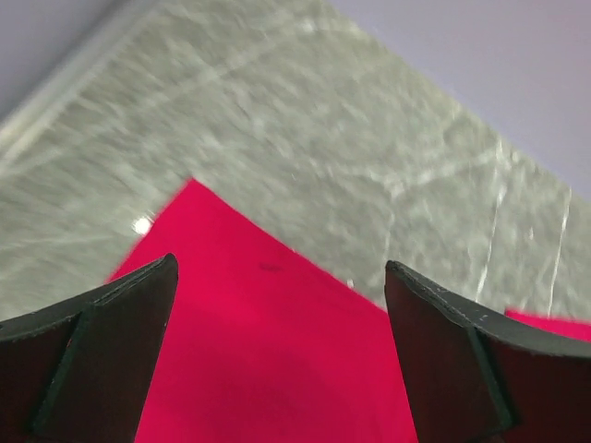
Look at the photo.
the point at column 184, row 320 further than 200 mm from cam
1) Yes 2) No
1

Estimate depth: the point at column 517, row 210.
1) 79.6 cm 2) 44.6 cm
2

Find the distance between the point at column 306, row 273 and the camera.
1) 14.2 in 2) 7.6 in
1

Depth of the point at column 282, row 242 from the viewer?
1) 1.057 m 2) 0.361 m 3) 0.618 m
2

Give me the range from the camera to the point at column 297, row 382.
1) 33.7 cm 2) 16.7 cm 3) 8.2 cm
1

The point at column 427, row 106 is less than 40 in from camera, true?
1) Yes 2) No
1

